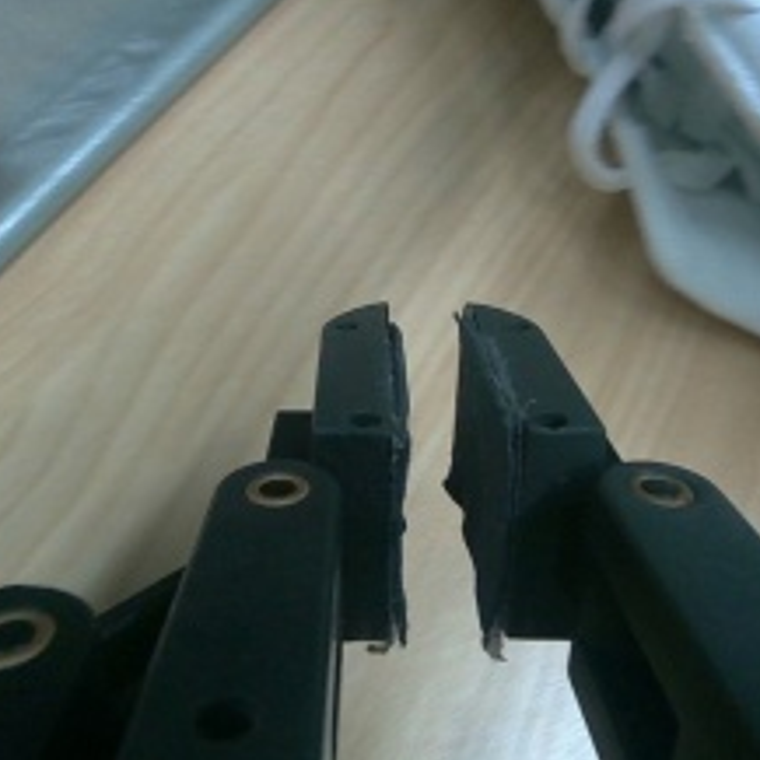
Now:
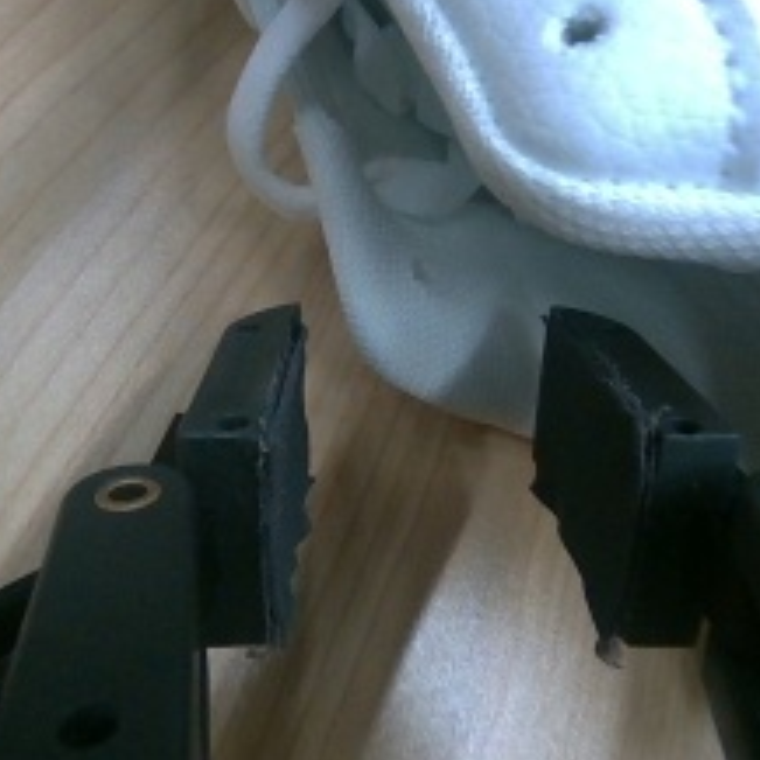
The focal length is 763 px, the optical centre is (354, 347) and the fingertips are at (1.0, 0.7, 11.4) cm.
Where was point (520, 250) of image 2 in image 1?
[751, 217]
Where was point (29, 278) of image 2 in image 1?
[426, 231]
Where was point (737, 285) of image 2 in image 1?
out of view
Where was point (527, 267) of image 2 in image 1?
[756, 228]
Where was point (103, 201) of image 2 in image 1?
[465, 187]
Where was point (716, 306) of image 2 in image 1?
out of view
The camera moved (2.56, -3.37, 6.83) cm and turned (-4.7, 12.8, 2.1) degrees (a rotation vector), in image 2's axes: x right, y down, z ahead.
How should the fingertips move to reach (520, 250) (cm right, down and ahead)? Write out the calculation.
Match in image 1: (751, 217)
Lens distortion: small
Without the rotation = (751, 217) rotated by (4.7, -12.8, -2.1) degrees = (553, 154)
Shift in y = 154 - 250 = -96 px
Pixels from centre = 154 - 347 = -193 px
Depth = (focal length * move down - pixels from centre * move ahead) / shift = (763 * (-3.37) - (-193) * 6.83) / (-96) = (-2571.31 - (-1318.19)) / (-96) = -1253.12 / (-96) = 13.1 cm
Right of the camera = (x - centre x) * depth / focal length = (520 - 354) * 13.1 / 763 = 2.9 cm
Down from the camera = (y - centre y) * depth / focal length = (250 - 347) * 13.1 / 763 = -1.7 cm
From the fingertips = (right, down, depth) - fingertips = (2.9, -1.7, 13.1) - (1.0, 0.7, 11.4) = (1.9, -2.4, 1.7) cm
If I closed now, would that point be between the fingertips? no
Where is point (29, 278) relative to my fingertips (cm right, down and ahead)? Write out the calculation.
Match in image 1: (426, 231)
Lens distortion: small
Without the rotation = (426, 231) rotated by (4.7, -12.8, -2.1) degrees = (249, 166)
Shift in x = 249 - 29 = 220 px
Pixels from centre = 249 - 354 = -105 px
Depth = (focal length * move right - pixels from centre * move ahead) / shift = (763 * 2.56 - (-105) * 6.83) / 220 = (1953.28 - (-717.15)) / 220 = 2670.43 / 220 = 12.1 cm
Right of the camera = (x - centre x) * depth / focal length = (29 - 354) * 12.1 / 763 = -5.2 cm
Down from the camera = (y - centre y) * depth / focal length = (278 - 347) * 12.1 / 763 = -1.1 cm
From the fingertips = (right, down, depth) - fingertips = (-5.2, -1.1, 12.1) - (1.0, 0.7, 11.4) = (-6.2, -1.8, 0.7) cm
If I closed now, would that point be between the fingertips? no
